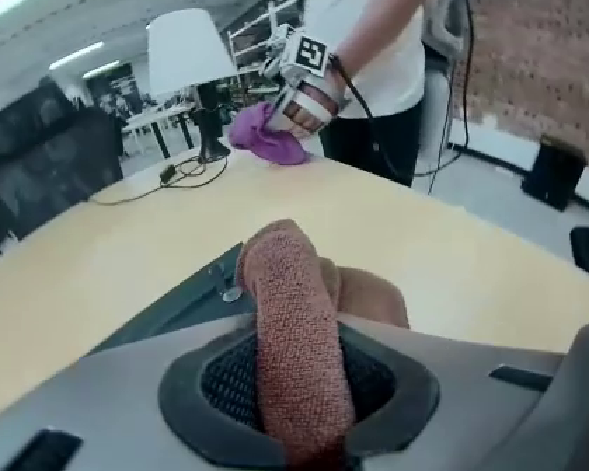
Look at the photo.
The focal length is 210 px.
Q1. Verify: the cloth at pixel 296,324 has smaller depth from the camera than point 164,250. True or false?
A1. true

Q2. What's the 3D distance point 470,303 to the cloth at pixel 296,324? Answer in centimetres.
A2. 19.3

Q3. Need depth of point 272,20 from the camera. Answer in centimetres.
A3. 230.3

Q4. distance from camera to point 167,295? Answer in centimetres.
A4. 21.5

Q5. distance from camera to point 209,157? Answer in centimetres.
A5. 52.5

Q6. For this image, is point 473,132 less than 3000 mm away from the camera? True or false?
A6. true

